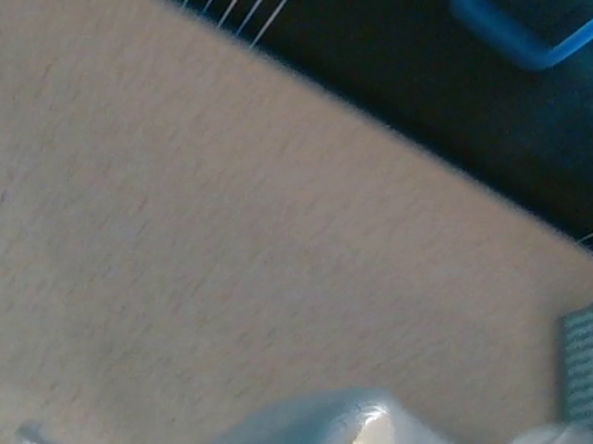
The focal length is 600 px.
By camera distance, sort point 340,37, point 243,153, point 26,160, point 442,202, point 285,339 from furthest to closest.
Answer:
point 442,202
point 340,37
point 243,153
point 285,339
point 26,160

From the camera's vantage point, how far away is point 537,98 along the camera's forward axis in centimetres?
60.5

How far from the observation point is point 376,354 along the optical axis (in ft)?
1.662

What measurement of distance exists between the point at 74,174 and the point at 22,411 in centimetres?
16.7

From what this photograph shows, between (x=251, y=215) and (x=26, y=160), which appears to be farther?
(x=251, y=215)

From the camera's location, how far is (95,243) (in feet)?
1.363

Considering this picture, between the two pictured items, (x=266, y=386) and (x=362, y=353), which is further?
(x=362, y=353)

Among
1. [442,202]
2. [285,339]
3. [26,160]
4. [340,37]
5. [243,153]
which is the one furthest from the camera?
[442,202]

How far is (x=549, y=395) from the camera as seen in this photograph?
60.6cm

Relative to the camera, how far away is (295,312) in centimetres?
48.0

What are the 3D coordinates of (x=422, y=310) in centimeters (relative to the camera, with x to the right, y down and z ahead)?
(12.0, 8.5, 55.9)

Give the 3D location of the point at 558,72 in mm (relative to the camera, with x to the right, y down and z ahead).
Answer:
(253, -144, 575)

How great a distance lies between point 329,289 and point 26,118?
26.6cm

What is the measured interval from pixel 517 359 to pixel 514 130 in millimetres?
246

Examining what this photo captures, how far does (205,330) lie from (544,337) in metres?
0.404

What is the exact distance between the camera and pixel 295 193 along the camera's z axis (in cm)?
53.4

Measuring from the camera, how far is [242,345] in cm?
44.2

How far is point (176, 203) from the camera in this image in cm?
46.4

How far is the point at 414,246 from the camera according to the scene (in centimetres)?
58.9

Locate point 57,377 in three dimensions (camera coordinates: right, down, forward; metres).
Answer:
(-0.148, 0.097, 0.365)

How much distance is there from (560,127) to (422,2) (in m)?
0.214

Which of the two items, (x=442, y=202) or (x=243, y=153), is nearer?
(x=243, y=153)

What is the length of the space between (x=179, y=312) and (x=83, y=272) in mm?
71
